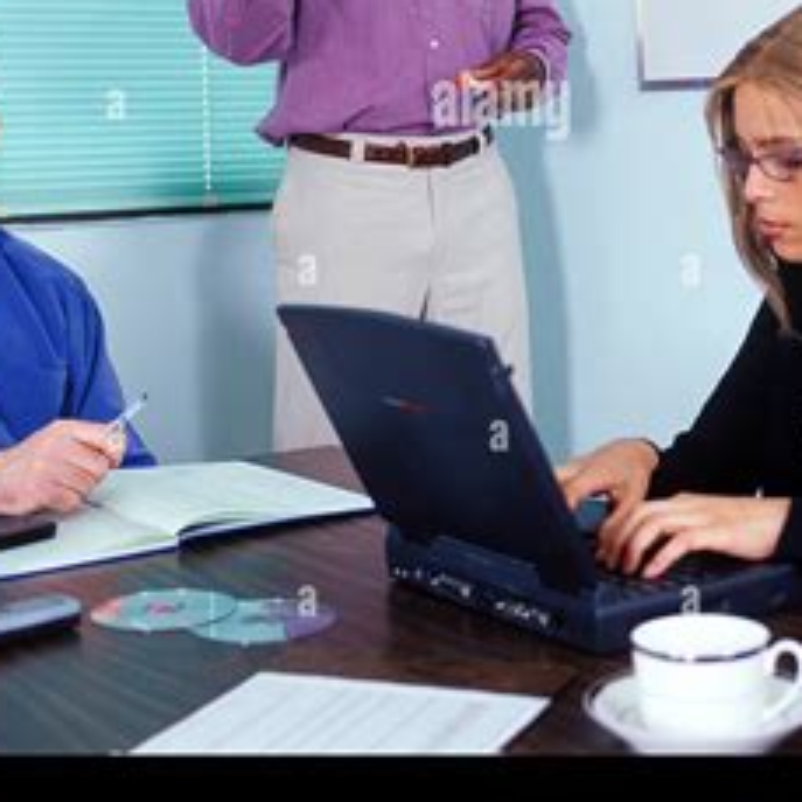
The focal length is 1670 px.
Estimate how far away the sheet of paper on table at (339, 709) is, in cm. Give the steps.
Edges: (132, 750), (549, 701)
Real size ≈ 24.5 cm
Apparent size = √((549 − 132)² + (750 − 701)²) = 420 px
Distance = focal length × real size / apparent size = 1670 × 24.5 / 420 = 97.4 cm
